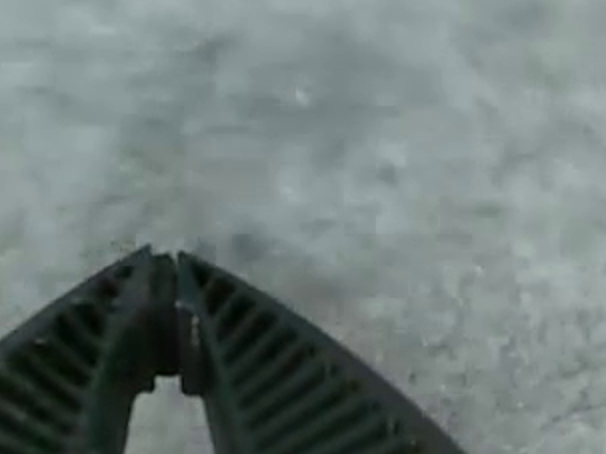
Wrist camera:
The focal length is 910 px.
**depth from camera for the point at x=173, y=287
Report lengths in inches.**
4.9

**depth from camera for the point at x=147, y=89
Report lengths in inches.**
5.0

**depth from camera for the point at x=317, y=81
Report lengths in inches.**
5.2

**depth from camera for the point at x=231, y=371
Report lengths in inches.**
4.2

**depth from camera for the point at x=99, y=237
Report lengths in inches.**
5.1

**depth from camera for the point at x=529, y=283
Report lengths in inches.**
5.8

